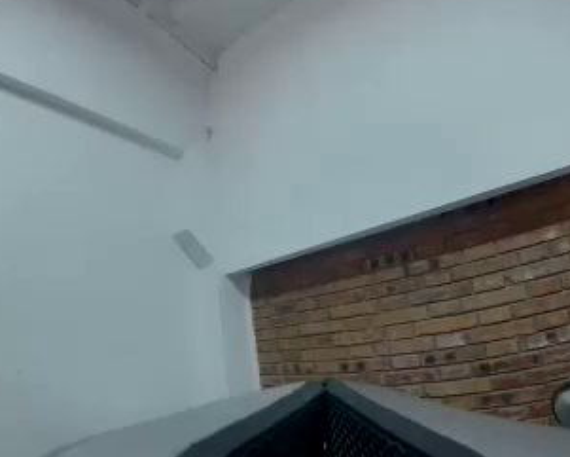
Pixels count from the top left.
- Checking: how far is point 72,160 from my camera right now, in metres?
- The camera is 1.165 m from point 72,160.
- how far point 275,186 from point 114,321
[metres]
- Straight line: 0.948 m.
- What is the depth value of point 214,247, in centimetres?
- Around 150.6 cm.
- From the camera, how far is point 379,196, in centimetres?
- Approximately 104.3 cm.
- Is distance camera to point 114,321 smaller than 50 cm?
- no
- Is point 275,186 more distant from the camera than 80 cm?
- yes
